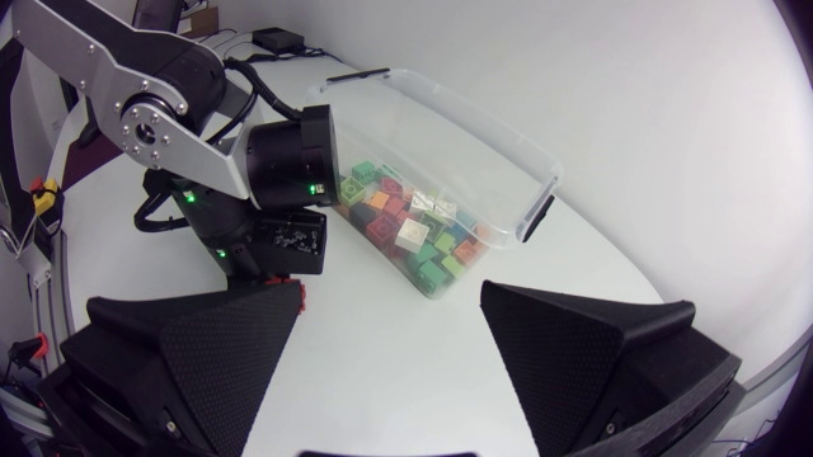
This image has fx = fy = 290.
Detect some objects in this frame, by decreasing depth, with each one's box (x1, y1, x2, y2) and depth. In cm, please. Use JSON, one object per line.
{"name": "brown cardboard box", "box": [178, 6, 218, 38], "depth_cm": 137.9}
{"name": "colored toy block", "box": [349, 203, 377, 232], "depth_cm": 37.6}
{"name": "colored toy block", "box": [339, 178, 366, 207], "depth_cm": 36.0}
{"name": "colored toy block", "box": [366, 216, 399, 250], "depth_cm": 35.4}
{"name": "colored toy block", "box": [417, 262, 448, 295], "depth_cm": 32.7}
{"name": "colored toy block", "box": [352, 161, 376, 185], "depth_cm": 31.6}
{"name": "colored toy block", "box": [395, 220, 429, 253], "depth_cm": 30.7}
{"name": "colored toy block", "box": [382, 195, 405, 221], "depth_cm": 30.7}
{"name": "colored toy block", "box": [405, 244, 440, 274], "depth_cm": 30.6}
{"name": "colored toy block", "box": [441, 255, 465, 278], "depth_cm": 29.7}
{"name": "colored toy block", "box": [380, 176, 403, 199], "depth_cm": 29.4}
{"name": "colored toy block", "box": [434, 232, 457, 255], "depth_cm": 27.6}
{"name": "colored toy block", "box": [454, 240, 479, 265], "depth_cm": 27.4}
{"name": "colored toy block", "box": [410, 190, 434, 213], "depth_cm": 27.2}
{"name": "clear plastic container", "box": [306, 70, 563, 297], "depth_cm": 23.6}
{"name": "colored toy block", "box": [434, 199, 457, 220], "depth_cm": 22.8}

